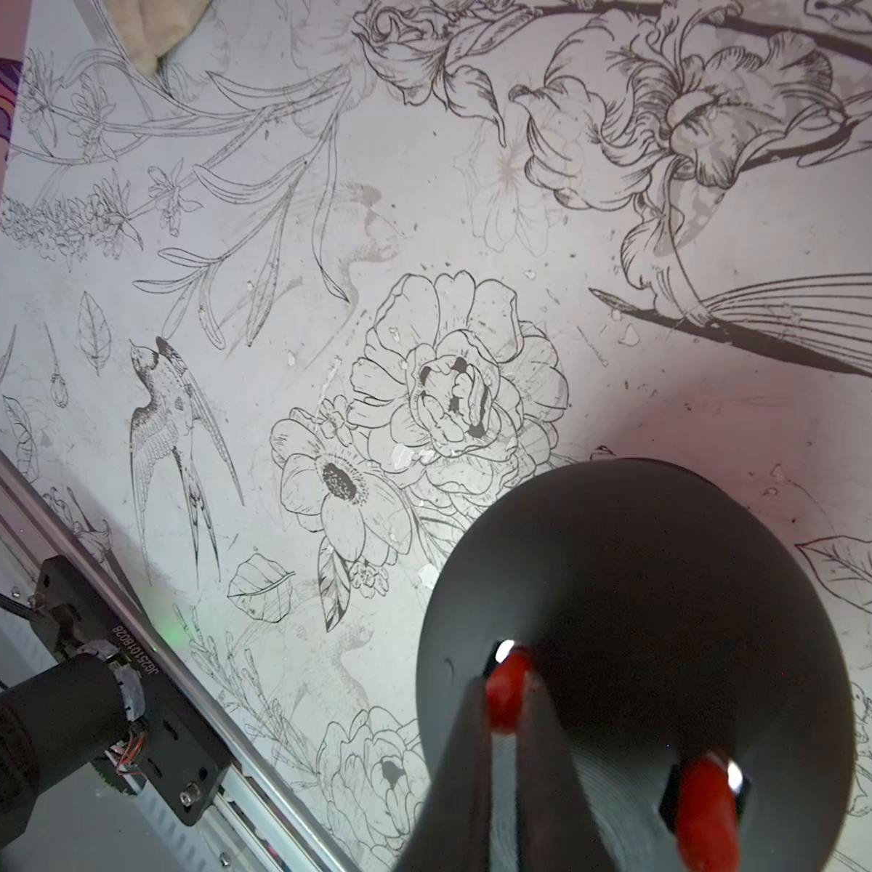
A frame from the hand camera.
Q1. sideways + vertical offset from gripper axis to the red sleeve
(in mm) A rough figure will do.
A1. right: 1 mm, up: 5 mm

